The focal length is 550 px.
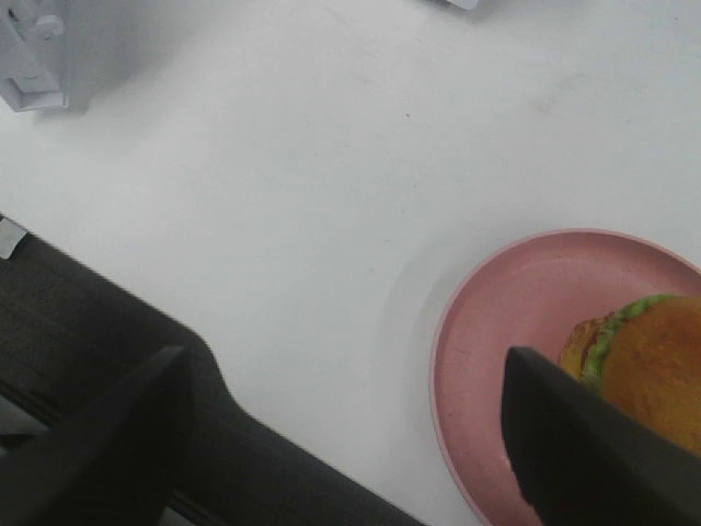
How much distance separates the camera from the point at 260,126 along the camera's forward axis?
403 millimetres

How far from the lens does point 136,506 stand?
0.090m

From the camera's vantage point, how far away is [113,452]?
0.263 feet

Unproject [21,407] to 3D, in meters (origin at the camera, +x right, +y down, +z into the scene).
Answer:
(-0.419, 0.211, 0.704)

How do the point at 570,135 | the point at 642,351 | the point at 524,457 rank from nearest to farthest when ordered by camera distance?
the point at 524,457 < the point at 642,351 < the point at 570,135

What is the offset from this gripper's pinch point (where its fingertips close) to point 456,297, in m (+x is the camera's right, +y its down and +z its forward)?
(0.064, 0.003, 0.213)

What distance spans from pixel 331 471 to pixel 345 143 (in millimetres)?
223

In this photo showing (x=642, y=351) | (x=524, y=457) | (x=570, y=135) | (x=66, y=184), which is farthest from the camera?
(x=570, y=135)

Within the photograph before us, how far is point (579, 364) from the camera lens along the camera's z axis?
0.306 metres

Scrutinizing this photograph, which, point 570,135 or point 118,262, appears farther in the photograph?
point 570,135

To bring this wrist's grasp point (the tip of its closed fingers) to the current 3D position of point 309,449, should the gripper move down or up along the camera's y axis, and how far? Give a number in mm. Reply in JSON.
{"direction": "down", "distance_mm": 91}

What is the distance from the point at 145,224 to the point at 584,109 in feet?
1.101

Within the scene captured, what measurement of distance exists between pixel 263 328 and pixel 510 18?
0.322 meters

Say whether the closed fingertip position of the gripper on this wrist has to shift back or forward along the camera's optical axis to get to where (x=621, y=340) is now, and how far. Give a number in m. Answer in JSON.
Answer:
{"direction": "forward", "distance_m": 0.164}

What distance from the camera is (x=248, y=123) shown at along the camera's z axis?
0.404 m

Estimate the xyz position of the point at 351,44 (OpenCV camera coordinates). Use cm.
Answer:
(0.1, -15.7, 43.6)

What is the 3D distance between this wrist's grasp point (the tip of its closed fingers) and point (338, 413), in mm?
223

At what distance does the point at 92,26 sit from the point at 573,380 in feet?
1.474

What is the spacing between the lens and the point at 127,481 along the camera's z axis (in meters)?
0.086

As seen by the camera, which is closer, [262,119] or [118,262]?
[118,262]

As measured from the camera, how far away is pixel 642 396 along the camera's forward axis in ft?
0.844

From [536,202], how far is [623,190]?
0.067 m

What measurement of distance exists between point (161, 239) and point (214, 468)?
76.1 centimetres

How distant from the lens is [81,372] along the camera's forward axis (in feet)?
3.399

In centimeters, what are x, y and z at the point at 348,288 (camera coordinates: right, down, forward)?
(-0.1, 3.1, 36.1)

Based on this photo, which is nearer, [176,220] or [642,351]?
[642,351]

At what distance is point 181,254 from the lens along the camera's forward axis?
36.4 centimetres
